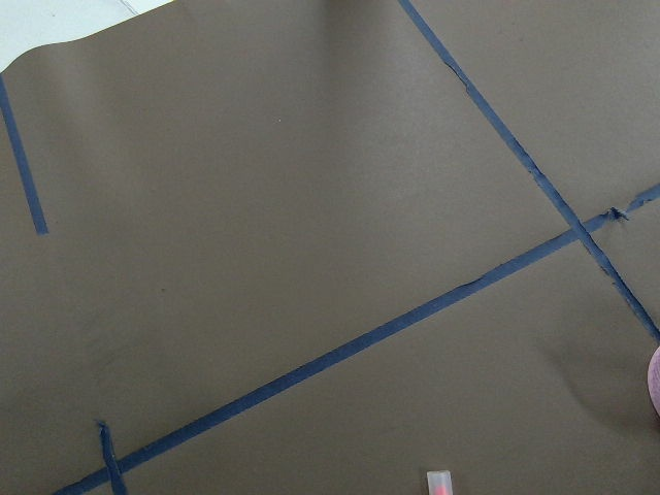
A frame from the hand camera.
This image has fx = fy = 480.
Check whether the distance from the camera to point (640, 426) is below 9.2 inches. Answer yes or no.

No

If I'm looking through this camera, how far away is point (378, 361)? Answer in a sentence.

Point (378, 361) lies at roughly 14.3 inches from the camera.

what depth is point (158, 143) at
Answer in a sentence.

Point (158, 143) is at a depth of 17.3 inches.

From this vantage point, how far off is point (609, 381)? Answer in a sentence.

From the look of it, point (609, 381) is 13.7 inches from the camera.

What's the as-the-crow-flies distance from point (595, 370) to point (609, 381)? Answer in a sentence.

Taking depth into account, point (595, 370) and point (609, 381) are 0.5 inches apart.

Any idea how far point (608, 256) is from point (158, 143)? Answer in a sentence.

The distance from point (608, 256) to point (158, 143) is 15.7 inches.

